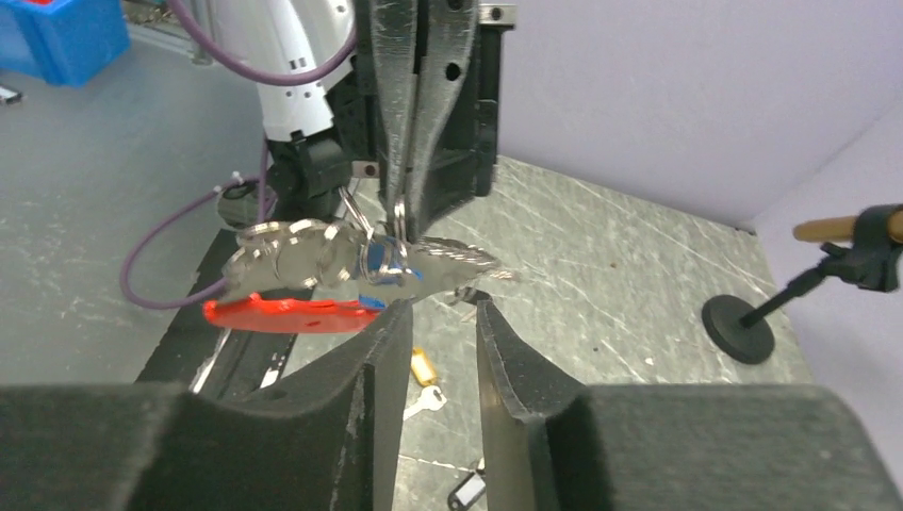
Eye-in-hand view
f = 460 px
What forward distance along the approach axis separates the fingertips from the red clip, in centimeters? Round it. 1 cm forward.
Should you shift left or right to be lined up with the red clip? Left, as far as I can tell.
